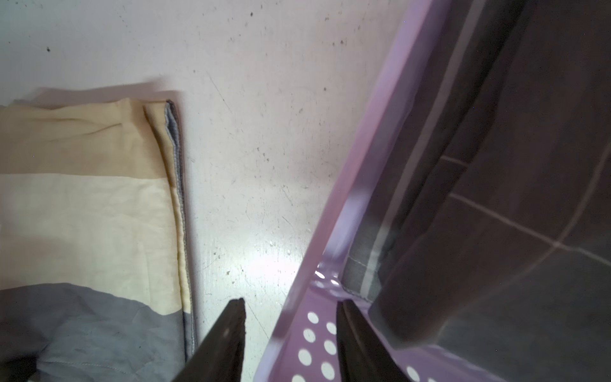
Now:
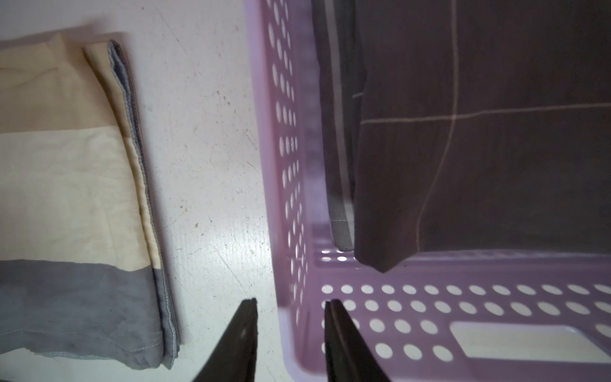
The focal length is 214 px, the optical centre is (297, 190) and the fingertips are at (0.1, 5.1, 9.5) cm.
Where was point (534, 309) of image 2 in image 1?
out of view
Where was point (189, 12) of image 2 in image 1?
[236, 76]
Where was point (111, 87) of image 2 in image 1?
[164, 142]
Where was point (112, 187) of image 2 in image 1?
[156, 233]
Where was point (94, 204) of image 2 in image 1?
[137, 247]
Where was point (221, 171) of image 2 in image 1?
[256, 223]
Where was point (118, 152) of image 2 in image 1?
[165, 201]
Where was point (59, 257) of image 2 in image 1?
[100, 287]
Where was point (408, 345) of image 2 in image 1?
out of view
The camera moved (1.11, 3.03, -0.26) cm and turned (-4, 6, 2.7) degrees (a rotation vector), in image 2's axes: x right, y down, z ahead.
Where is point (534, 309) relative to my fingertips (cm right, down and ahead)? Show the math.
In image 1: out of view, so can't triangulate
Depth by eye ≈ 13.4 cm
Right of the camera ≈ 14.9 cm
Down from the camera ≈ 7.0 cm
From the fingertips = (right, down, depth) − fingertips = (14.9, 7.0, 13.4) − (0.1, 5.1, 9.5) = (14.8, 1.9, 3.9) cm
Between the fingers? no
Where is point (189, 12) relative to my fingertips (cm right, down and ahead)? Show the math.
In image 1: (236, 76)
Lens distortion: small, but non-square pixels can throw off triangulation
Depth by eye ≈ 15.6 cm
Right of the camera ≈ -7.9 cm
Down from the camera ≈ -12.1 cm
From the fingertips = (right, down, depth) − fingertips = (-7.9, -12.1, 15.6) − (0.1, 5.1, 9.5) = (-8.0, -17.2, 6.1) cm
Between the fingers? no
